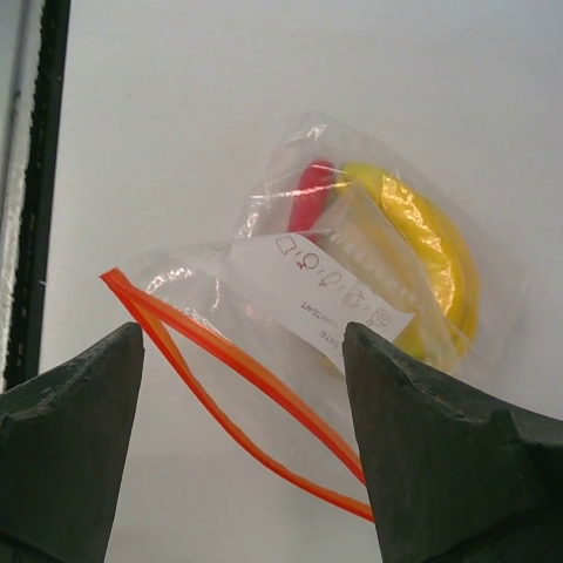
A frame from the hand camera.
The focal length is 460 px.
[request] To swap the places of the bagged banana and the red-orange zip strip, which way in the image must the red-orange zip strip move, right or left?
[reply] Right
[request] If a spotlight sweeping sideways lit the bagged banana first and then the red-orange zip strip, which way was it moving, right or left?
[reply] Left
